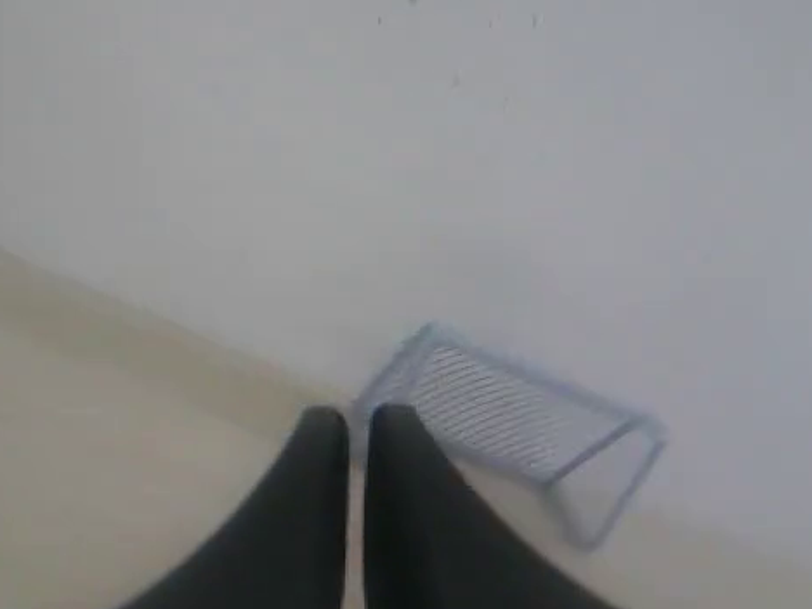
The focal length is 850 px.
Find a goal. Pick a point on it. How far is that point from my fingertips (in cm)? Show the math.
Where the fingertips would meet: pixel (372, 508), depth ~ 12.0 cm
Goal: pixel (523, 422), depth ~ 74.1 cm
Forward = object depth - fingertip depth = 74.1 - 12.0 = 62.1 cm
Right of the fingertips ~ 13.9 cm
Down from the fingertips ~ 9.1 cm
Distance = sqrt(forward**2 + right**2 + down**2) = sqrt(62.1**2 + 13.9**2 + 9.1**2) = 64.3 cm
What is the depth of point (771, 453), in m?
0.80
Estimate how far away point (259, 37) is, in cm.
61.9
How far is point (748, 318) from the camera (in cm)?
74.0
